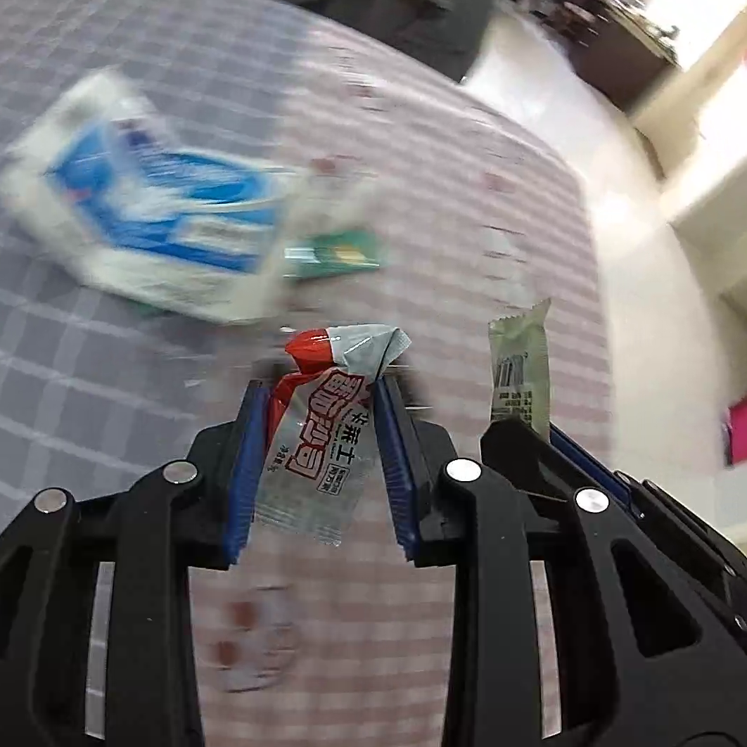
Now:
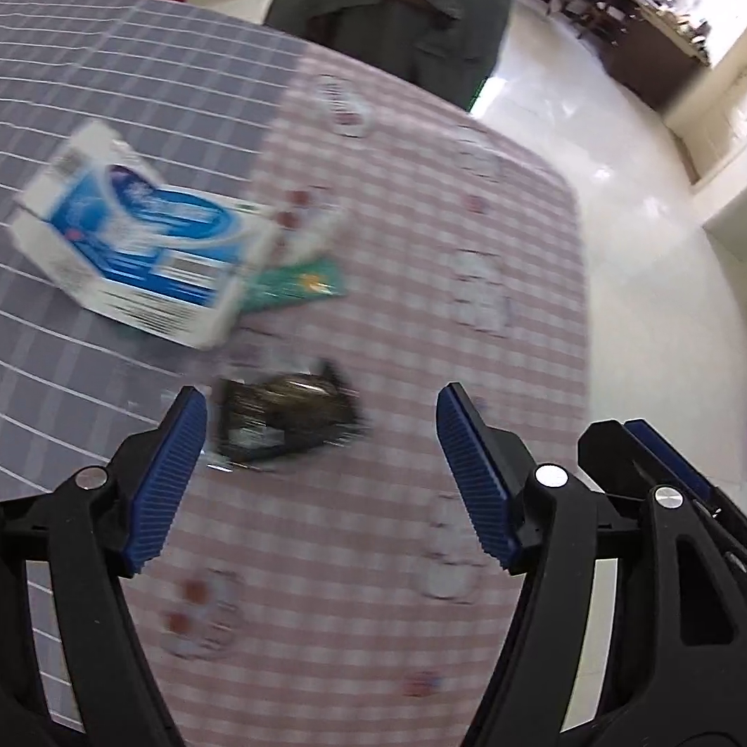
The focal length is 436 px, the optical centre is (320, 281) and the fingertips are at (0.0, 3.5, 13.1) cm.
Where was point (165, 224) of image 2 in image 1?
[185, 187]
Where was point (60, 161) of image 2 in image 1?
[62, 113]
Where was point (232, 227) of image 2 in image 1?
[267, 189]
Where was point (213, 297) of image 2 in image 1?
[254, 263]
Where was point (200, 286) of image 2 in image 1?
[235, 253]
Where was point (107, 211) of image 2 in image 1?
[112, 174]
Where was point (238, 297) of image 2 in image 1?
[279, 265]
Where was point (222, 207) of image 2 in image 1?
[251, 169]
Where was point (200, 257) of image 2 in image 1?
[232, 219]
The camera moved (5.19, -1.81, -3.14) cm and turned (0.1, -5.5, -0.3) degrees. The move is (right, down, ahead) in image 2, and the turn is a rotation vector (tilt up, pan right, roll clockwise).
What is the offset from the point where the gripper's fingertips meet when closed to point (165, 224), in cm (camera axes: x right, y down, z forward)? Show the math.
In image 1: (185, 187)
Lens distortion: small
With the camera's turn undone = (185, 187) rotated by (-0.1, 5.5, 0.3) degrees = (230, 189)
Parallax in x = 230 − 165 = 65 px
Pixels from centre = 230 − 320 = -90 px
Depth = (focal length × move right − pixels from centre × move ahead) ÷ parallax = (436 × 5.19 − (-90) × (-3.14)) ÷ 65 = (2262.84 − 282.6) ÷ 65 = 1980.24 ÷ 65 = 30.5 cm
Right of the camera ≈ -11.4 cm
Down from the camera ≈ -4.2 cm
From the fingertips = (right, down, depth) − fingertips = (-11.4, -4.2, 30.5) − (0.0, 3.5, 13.1) = (-11.4, -7.7, 17.4) cm
Would closing now pinch that exact spot? no
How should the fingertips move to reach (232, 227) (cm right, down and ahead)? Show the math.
In image 1: (267, 189)
Lens distortion: small
With the camera's turn undone = (267, 189) rotated by (-0.1, 5.5, 0.3) degrees = (310, 190)
Parallax in x = 310 − 232 = 78 px
Pixels from centre = 310 − 320 = -10 px
Depth = (focal length × move right − pixels from centre × move ahead) ÷ parallax = (436 × 5.19 − (-10) × (-3.14)) ÷ 78 = (2262.84 − 31.4) ÷ 78 = 2231.44 ÷ 78 = 28.6 cm
Right of the camera = (x − centre x) × depth ÷ focal length = (232 − 320) × 28.6 ÷ 436 = -5.8 cm
Down from the camera = (y − centre y) × depth ÷ focal length = (227 − 281) × 28.6 ÷ 436 = -3.5 cm
From the fingertips = (right, down, depth) − fingertips = (-5.8, -3.5, 28.6) − (0.0, 3.5, 13.1) = (-5.8, -7.0, 15.5) cm
Would closing now pinch that exact spot? no
